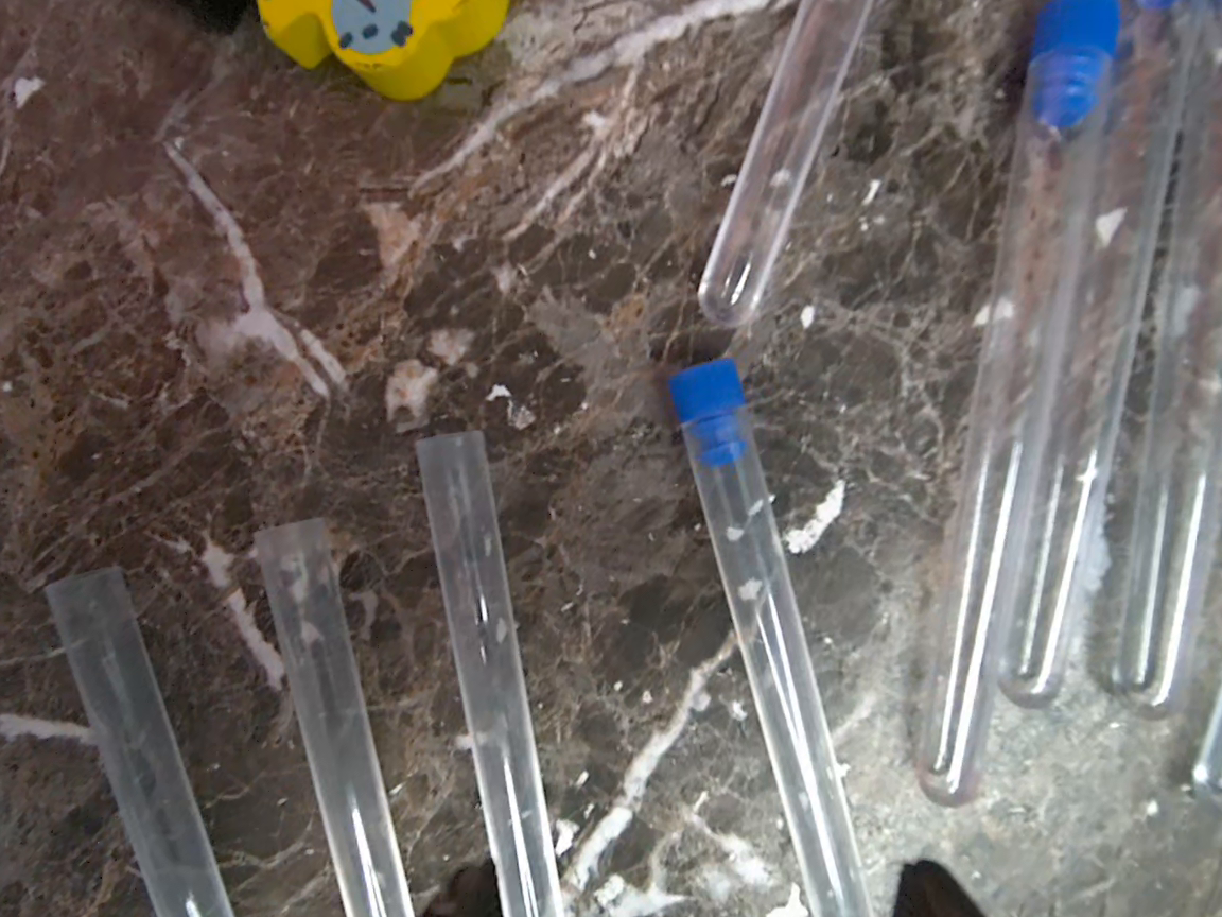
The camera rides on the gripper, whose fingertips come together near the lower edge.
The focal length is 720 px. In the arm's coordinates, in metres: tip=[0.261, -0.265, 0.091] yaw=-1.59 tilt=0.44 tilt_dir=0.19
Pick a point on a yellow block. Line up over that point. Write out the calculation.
Yellow block: at (394, 50)
Spot straight below the gripper: (720, 703)
Offset right in the picture: about -0.070 m
Offset up in the picture: about 0.139 m
Picture right, in the arm's axes = (cos(yaw), sin(yaw)) = (cos(-1.59), sin(-1.59)) = (-0.019, -1.000)
Picture up, in the arm's axes = (-sin(yaw), cos(yaw)) = (1.000, -0.019)
Move = offset right * picture right + offset up * picture up = -0.070 * (-0.019, -1.000) + 0.139 * (1.000, -0.019) = (0.140, 0.067) m
Target = tip + move = (0.261, -0.265) + (0.140, 0.067) = (0.401, -0.198) m
Distance to move = sqrt(0.140^2 + 0.067^2) = 0.155 m
Lined up before moving (within 0.02 m)? 0.155 >= 0.02, so no
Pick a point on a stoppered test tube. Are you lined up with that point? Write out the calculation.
Stoppered test tube: at (770, 665)
Spot straight below the gripper: (720, 703)
Offset right in the picture: about 0.012 m
Offset up in the picture: about 0.009 m
Picture right, in the arm's axes = (cos(yaw), sin(yaw)) = (cos(-1.59), sin(-1.59)) = (-0.019, -1.000)
Picture up, in the arm's axes = (-sin(yaw), cos(yaw)) = (1.000, -0.019)
Move = offset right * picture right + offset up * picture up = 0.012 * (-0.019, -1.000) + 0.009 * (1.000, -0.019) = (0.009, -0.012) m
Target = tip + move = (0.261, -0.265) + (0.009, -0.012) = (0.270, -0.277) m
Distance to move = sqrt(0.009^2 + (-0.012)^2) = 0.015 m
Lined up (within 0.02 m)? 0.015 < 0.02, so yes
